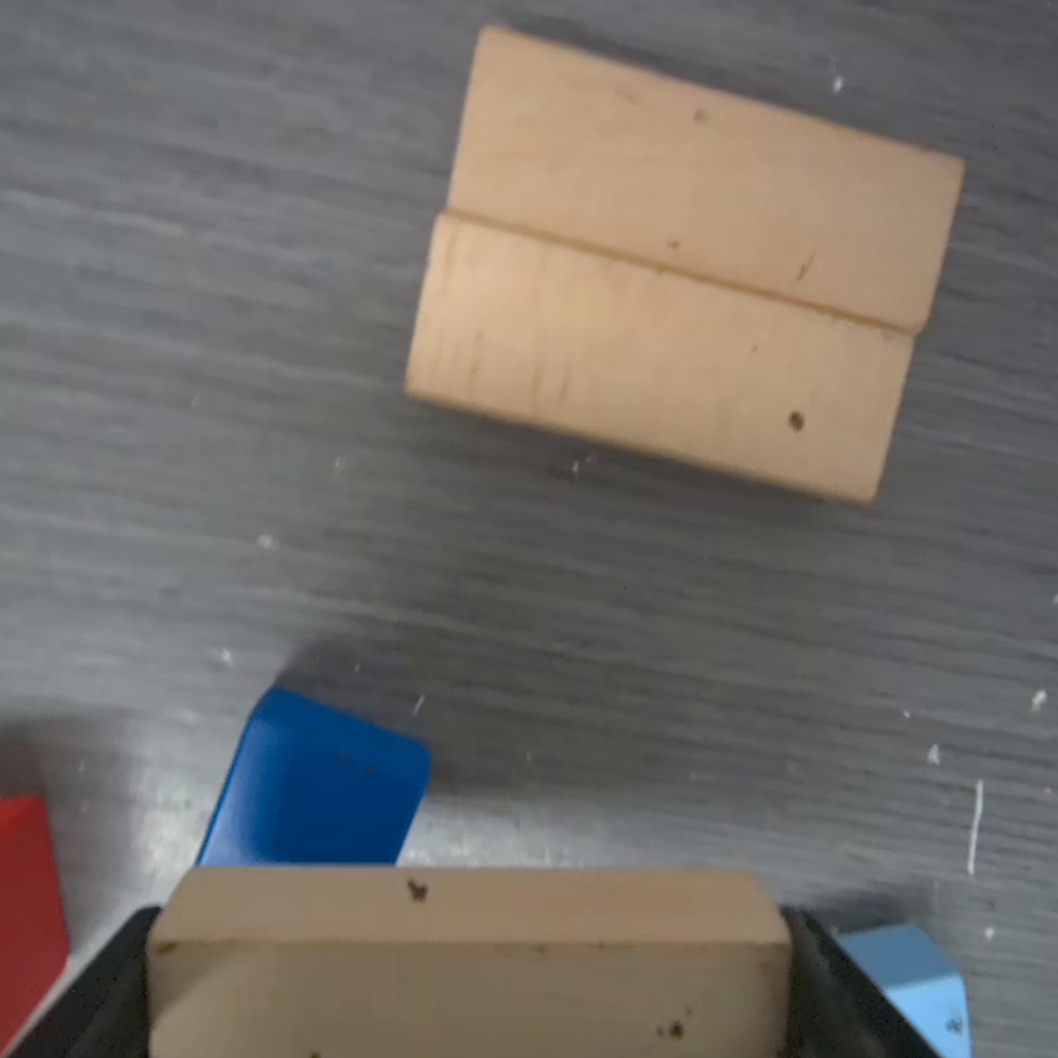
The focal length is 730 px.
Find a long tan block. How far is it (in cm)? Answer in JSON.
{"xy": [397, 1002], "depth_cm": 7.6}
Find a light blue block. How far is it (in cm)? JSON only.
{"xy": [903, 962], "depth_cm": 12.6}
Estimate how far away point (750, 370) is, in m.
0.106
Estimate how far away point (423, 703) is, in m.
0.124
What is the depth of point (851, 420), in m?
0.107
